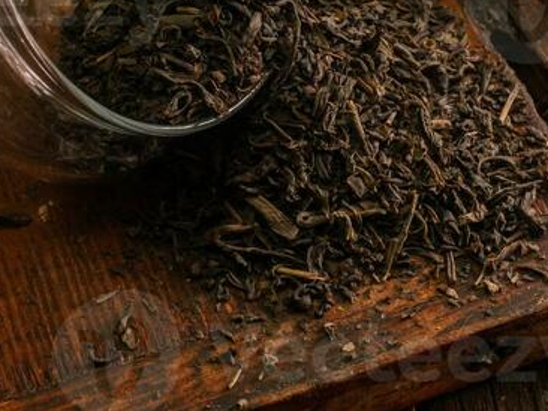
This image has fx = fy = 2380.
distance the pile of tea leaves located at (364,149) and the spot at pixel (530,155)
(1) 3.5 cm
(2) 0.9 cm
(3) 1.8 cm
1
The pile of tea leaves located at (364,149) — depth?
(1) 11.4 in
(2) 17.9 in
2
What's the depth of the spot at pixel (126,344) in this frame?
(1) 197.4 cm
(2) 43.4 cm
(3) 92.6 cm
2
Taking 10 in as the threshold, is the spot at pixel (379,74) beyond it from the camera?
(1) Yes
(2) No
1
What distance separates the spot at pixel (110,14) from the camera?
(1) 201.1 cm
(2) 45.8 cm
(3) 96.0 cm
2
